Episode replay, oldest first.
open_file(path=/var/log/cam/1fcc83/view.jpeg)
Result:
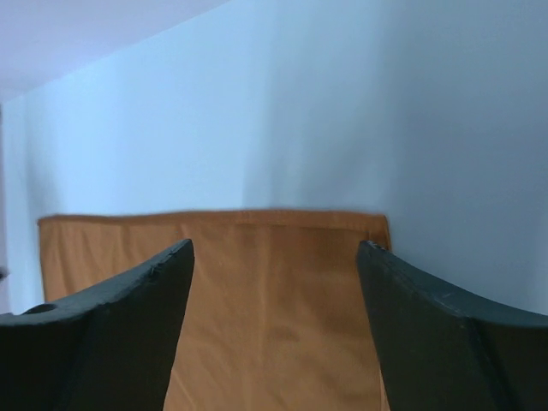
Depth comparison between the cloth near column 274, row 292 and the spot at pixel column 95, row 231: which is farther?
The spot at pixel column 95, row 231.

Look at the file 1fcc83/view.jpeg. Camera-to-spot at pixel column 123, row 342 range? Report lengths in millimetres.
About 81 mm.

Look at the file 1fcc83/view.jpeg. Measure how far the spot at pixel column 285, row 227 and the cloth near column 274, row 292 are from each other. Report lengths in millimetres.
About 41 mm.

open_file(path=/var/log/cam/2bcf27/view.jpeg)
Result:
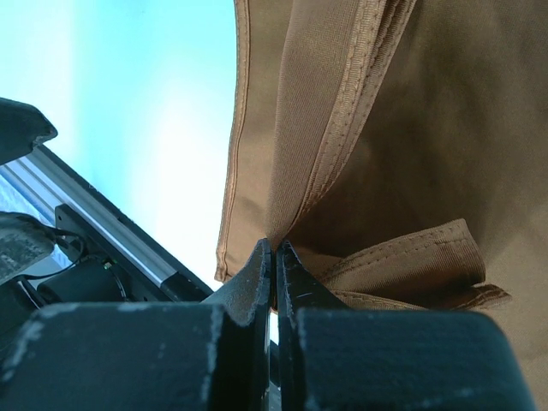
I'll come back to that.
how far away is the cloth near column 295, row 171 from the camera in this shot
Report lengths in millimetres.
About 134 mm.

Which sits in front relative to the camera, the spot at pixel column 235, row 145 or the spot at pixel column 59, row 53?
The spot at pixel column 235, row 145.

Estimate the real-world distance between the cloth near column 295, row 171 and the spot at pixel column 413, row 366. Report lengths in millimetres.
About 108 mm.

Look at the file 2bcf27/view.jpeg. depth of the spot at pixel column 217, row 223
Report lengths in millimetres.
About 255 mm.

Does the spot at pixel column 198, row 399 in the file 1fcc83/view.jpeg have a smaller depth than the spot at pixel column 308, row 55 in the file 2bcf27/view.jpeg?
No.

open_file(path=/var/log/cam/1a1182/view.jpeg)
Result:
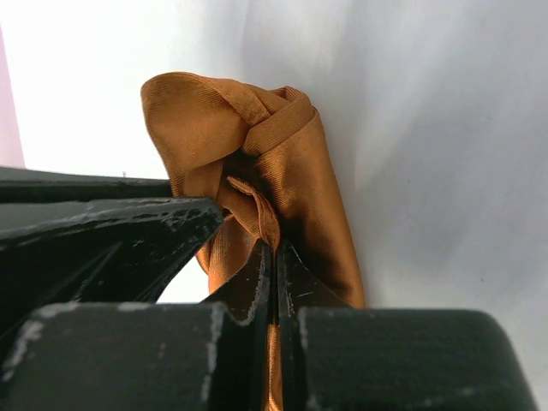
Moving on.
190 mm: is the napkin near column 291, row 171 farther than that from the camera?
No.

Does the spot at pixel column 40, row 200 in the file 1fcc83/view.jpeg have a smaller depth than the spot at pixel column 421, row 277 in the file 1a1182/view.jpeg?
No.

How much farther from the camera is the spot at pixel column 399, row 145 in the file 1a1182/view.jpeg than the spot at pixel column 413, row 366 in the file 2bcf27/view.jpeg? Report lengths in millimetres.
89 mm.

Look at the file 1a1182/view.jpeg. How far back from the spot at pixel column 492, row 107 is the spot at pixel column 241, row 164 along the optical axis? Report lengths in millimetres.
About 39 mm.

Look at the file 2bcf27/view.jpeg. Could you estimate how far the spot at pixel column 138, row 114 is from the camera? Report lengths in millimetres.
About 260 mm.

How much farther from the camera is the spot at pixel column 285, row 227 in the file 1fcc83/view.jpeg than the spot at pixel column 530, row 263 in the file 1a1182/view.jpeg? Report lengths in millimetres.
96 mm.

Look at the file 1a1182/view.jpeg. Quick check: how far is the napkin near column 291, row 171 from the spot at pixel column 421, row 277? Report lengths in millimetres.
About 64 mm.

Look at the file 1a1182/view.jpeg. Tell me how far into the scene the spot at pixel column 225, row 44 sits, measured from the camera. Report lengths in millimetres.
About 162 mm.

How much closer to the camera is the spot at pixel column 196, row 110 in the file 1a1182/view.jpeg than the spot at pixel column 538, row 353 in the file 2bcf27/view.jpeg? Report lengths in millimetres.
42 mm.

